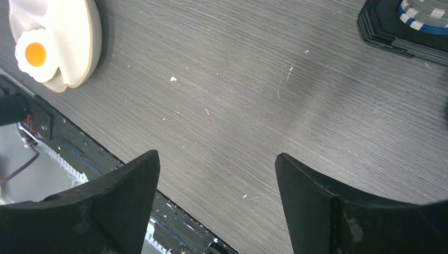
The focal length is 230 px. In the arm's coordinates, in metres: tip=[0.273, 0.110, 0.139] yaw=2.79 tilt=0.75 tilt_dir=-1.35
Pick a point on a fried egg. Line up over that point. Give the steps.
Fried egg: at (38, 63)
Where the gripper would land: (269, 118)
Offset right in the picture ≈ -0.392 m
Offset up in the picture ≈ 0.065 m
Picture right, in the arm's axes = (cos(yaw), sin(yaw)) = (cos(2.79), sin(2.79)) = (-0.939, 0.344)
Picture up, in the arm's axes = (-sin(yaw), cos(yaw)) = (-0.344, -0.939)
Move = offset right × picture right + offset up × picture up = -0.392 × (-0.939, 0.344) + 0.065 × (-0.344, -0.939) = (0.346, -0.196) m
New position = tip + move = (0.273, 0.110) + (0.346, -0.196) = (0.619, -0.086) m
Distance to move = √(0.346² + (-0.196)²) = 0.398 m
Lined up before the move (within 0.02 m)? 0.398 ≥ 0.02, so no
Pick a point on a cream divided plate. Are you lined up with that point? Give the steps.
Cream divided plate: at (67, 18)
Where the gripper would land: (269, 118)
Offset right in the picture ≈ -0.300 m
Offset up in the picture ≈ 0.129 m
Picture right, in the arm's axes = (cos(yaw), sin(yaw)) = (cos(2.79), sin(2.79)) = (-0.939, 0.344)
Picture up, in the arm's axes = (-sin(yaw), cos(yaw)) = (-0.344, -0.939)
Move = offset right × picture right + offset up × picture up = -0.300 × (-0.939, 0.344) + 0.129 × (-0.344, -0.939) = (0.237, -0.224) m
New position = tip + move = (0.273, 0.110) + (0.237, -0.224) = (0.510, -0.114) m
Distance to move = √(0.237² + (-0.224)²) = 0.326 m
Lined up (within 0.02 m)? 0.326 ≥ 0.02, so no
